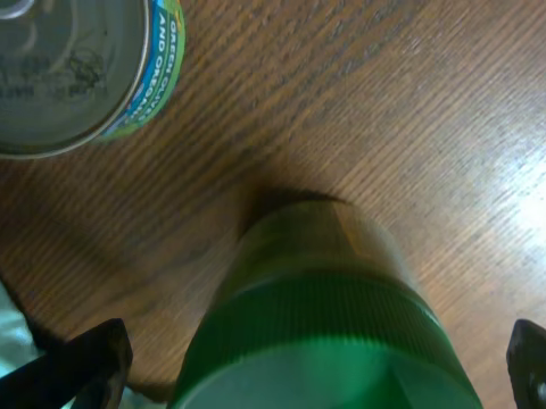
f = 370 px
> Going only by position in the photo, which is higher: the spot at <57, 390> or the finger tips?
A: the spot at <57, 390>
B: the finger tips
B: the finger tips
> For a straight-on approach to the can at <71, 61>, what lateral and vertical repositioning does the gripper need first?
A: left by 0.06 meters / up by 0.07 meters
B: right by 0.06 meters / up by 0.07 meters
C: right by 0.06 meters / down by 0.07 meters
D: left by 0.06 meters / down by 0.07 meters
A: left by 0.06 meters / up by 0.07 meters
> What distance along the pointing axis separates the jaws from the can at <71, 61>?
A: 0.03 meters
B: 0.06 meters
A: 0.03 meters
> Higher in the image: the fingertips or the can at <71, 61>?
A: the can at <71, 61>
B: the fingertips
A: the can at <71, 61>
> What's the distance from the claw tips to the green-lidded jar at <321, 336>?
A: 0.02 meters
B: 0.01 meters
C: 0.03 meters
C: 0.03 meters
